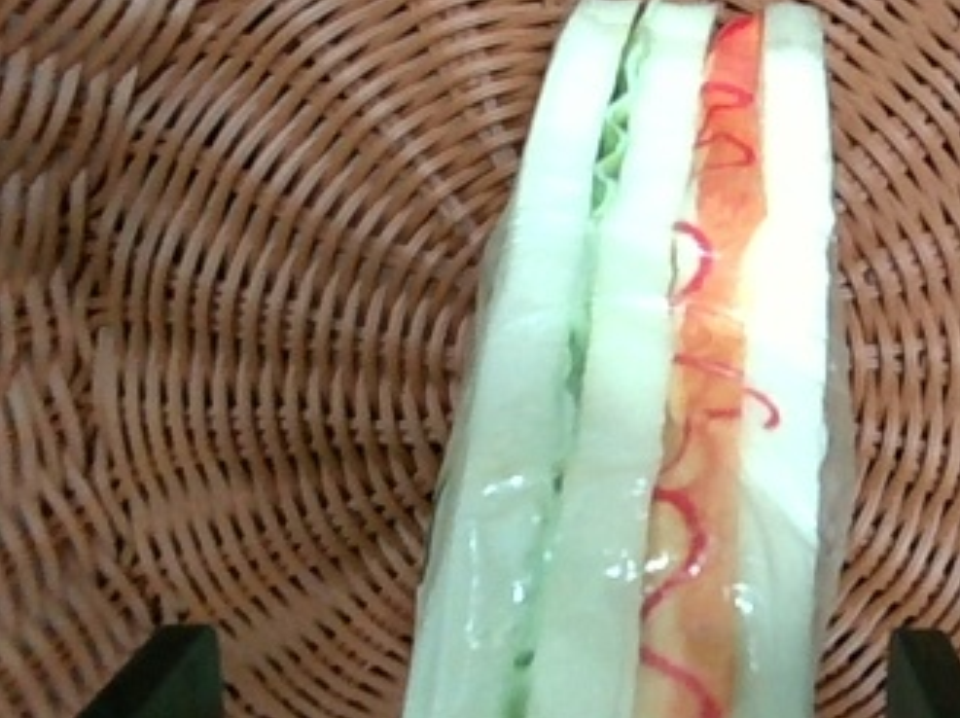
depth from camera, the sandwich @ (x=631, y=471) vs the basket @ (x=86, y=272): closer
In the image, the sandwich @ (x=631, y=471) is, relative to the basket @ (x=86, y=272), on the right.
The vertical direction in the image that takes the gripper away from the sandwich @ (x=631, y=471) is down.
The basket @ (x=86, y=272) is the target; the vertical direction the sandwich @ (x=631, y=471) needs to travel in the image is up.
